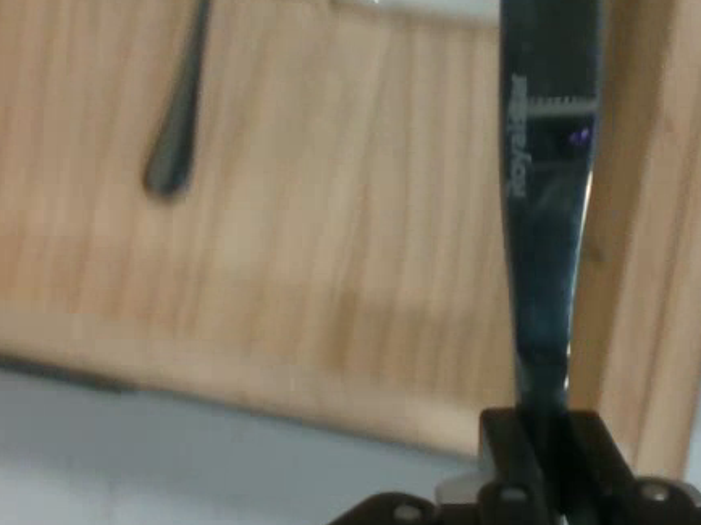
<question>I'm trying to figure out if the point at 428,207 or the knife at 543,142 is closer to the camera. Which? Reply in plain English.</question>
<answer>Of the knife at 543,142 and the point at 428,207, the one nearer the lens is the knife at 543,142.</answer>
